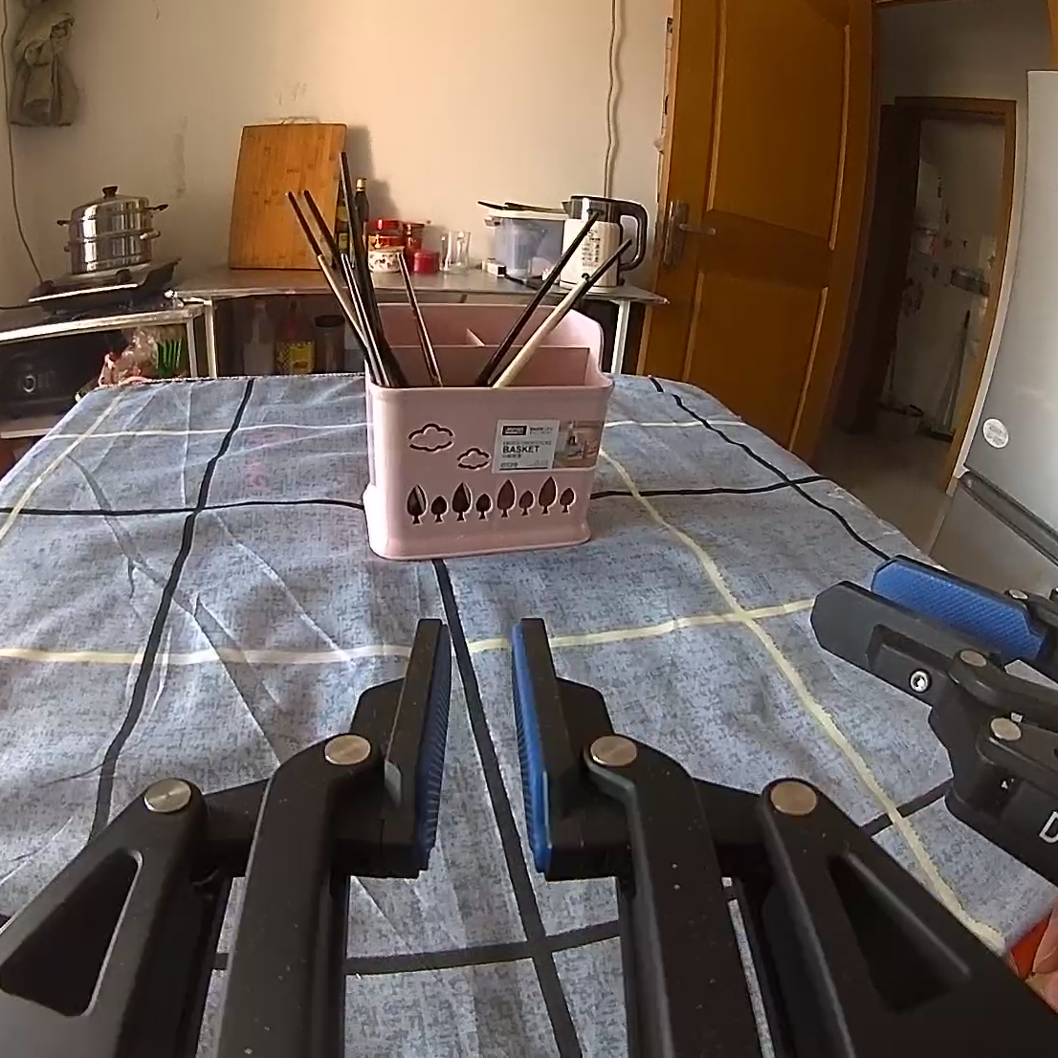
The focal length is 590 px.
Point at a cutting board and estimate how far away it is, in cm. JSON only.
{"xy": [278, 157], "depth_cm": 141.0}
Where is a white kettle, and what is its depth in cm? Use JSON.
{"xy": [581, 205], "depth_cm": 130.2}
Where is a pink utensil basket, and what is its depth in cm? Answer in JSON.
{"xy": [470, 468], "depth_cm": 35.1}
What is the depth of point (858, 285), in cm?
165.2
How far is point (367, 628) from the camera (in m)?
0.30
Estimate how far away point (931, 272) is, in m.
2.67
